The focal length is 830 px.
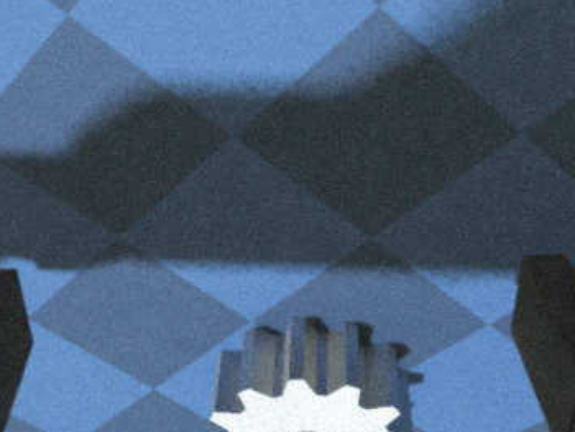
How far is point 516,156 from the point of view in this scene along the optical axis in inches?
4.86

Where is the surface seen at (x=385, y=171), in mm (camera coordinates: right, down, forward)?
(15, -7, 126)

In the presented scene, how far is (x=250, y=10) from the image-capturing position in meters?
0.11

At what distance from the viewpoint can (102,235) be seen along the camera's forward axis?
13.8 centimetres

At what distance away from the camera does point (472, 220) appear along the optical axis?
0.13m

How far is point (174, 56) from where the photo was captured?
0.373 feet

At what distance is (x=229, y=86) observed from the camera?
0.383 ft

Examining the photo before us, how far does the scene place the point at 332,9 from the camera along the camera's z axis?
108 mm

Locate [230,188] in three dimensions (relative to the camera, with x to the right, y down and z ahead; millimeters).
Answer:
(-9, -4, 130)

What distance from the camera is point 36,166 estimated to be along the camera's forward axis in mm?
128
